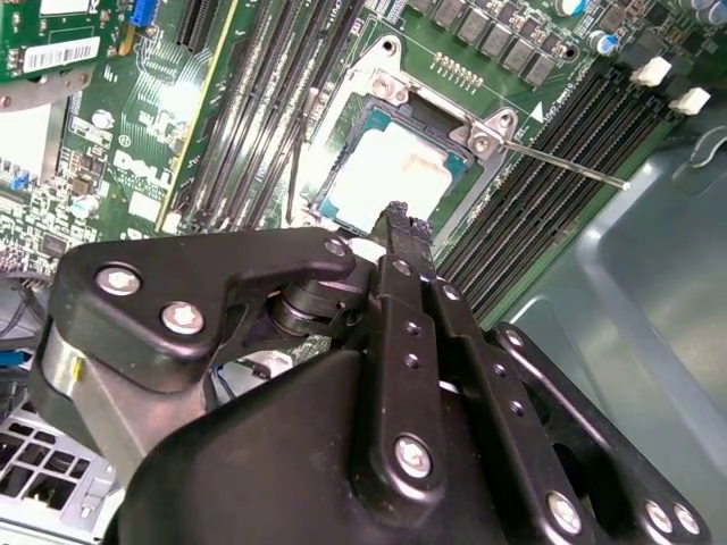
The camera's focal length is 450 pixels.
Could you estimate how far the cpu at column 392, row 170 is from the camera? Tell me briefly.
0.190 m from the camera.
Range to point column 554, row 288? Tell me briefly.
It's roughly 0.214 m from the lens.
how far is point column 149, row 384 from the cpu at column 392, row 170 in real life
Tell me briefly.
About 0.143 m.
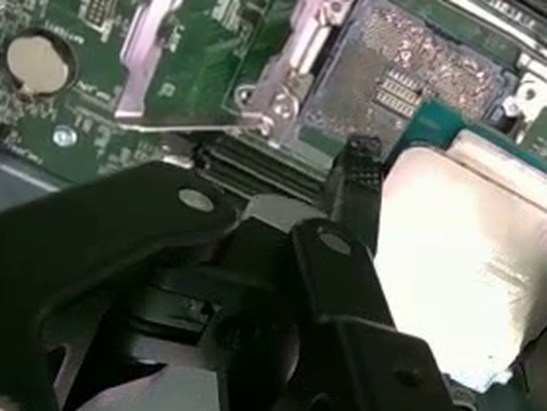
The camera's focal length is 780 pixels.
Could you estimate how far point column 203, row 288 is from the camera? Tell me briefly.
0.103 m from the camera.
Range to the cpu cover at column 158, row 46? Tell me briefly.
It's roughly 0.225 m from the lens.
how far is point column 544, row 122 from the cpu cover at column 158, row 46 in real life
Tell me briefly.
About 0.132 m.
